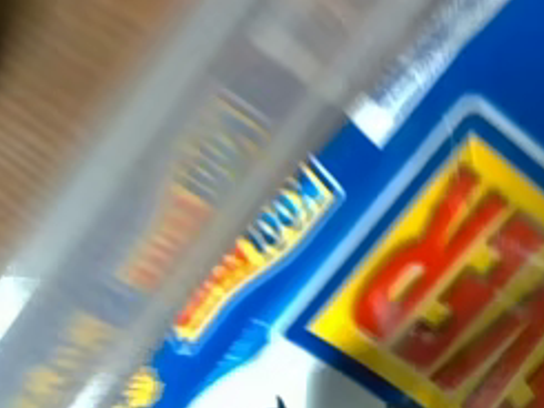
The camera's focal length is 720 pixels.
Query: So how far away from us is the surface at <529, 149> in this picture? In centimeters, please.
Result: The surface at <529, 149> sits 10.0 cm from the camera.
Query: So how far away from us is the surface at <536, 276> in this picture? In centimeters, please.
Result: The surface at <536, 276> sits 10.3 cm from the camera.
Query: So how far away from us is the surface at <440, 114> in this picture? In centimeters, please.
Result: The surface at <440, 114> sits 10.1 cm from the camera.
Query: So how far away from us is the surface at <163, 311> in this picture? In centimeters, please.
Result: The surface at <163, 311> sits 18.1 cm from the camera.
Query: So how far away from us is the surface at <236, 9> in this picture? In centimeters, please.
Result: The surface at <236, 9> sits 17.4 cm from the camera.
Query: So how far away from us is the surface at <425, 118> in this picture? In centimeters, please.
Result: The surface at <425, 118> sits 10.2 cm from the camera.
